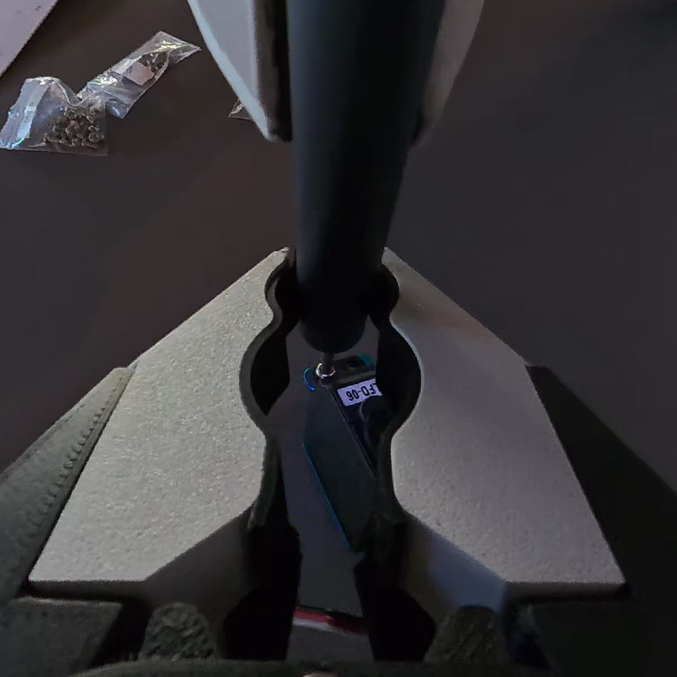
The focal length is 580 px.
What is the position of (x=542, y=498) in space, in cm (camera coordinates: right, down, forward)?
(2.6, 2.0, 7.4)

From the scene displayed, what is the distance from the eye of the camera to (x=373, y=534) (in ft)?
0.612

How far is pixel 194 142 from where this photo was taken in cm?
27.8

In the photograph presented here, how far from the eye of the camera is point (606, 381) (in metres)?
0.213

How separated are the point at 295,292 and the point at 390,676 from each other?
3.38 inches

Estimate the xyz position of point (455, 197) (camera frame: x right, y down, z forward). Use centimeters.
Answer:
(5.2, -6.4, 25.4)

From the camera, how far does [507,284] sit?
0.233 m

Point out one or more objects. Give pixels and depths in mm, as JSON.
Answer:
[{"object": "dark screwdriver", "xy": [345, 66], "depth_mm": 60}]

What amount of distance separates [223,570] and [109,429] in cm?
2.8

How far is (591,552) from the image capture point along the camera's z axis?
6.8 centimetres

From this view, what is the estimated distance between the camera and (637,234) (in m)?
0.239

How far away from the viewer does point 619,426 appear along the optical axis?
0.675 ft

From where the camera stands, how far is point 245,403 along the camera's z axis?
0.088 meters
